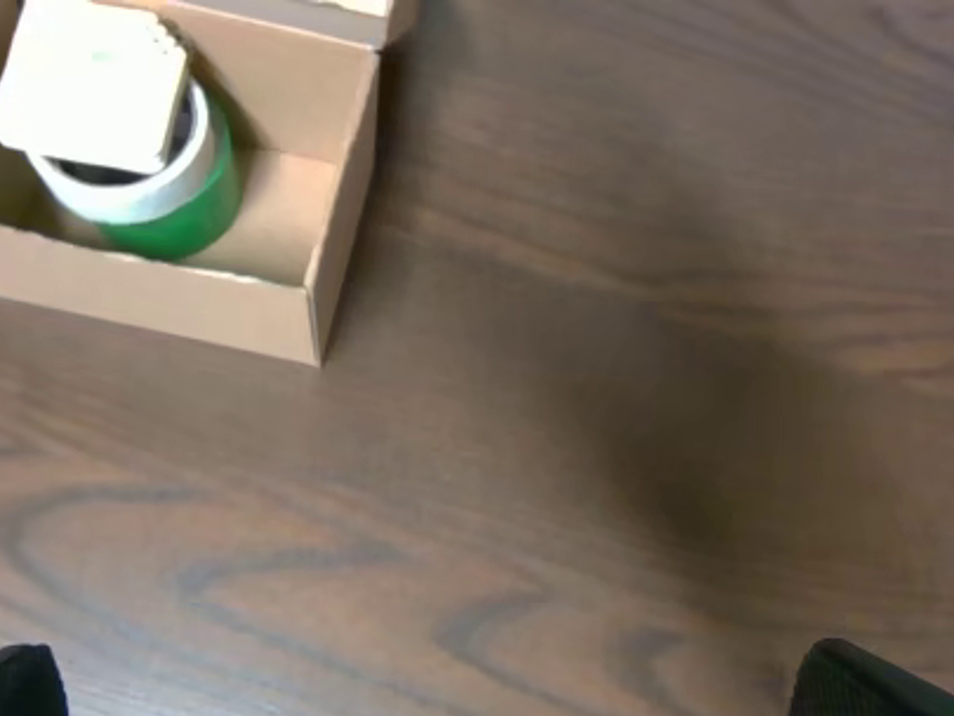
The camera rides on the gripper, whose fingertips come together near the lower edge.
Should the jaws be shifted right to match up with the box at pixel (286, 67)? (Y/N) N
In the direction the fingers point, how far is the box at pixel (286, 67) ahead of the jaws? roughly 35.6 centimetres
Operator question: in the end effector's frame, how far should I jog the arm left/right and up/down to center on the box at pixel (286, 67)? 7.3 centimetres to the left, then 7.4 centimetres up
